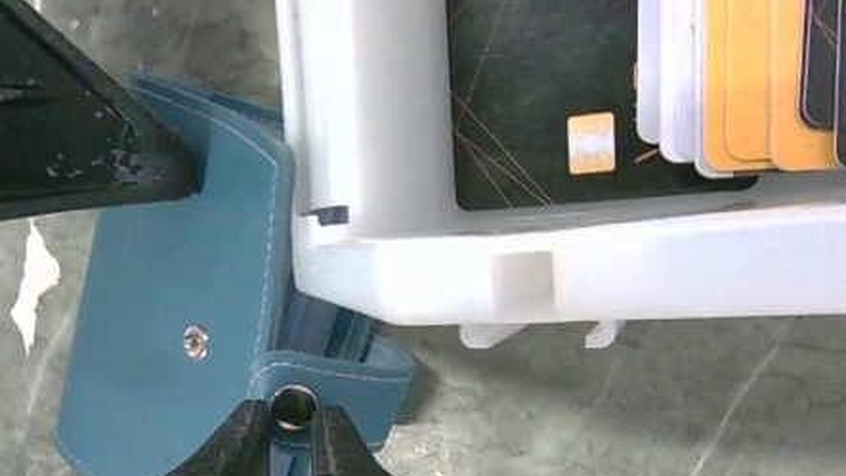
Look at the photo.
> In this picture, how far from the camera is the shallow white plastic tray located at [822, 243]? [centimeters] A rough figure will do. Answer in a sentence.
The camera is 7 cm from the shallow white plastic tray.
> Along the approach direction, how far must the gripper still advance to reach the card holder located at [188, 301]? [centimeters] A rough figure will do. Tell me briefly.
Approx. 4 cm.
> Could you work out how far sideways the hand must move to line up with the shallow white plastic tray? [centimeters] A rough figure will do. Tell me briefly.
5 cm to the right, more or less.
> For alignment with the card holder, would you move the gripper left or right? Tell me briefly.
Confirmed: left.
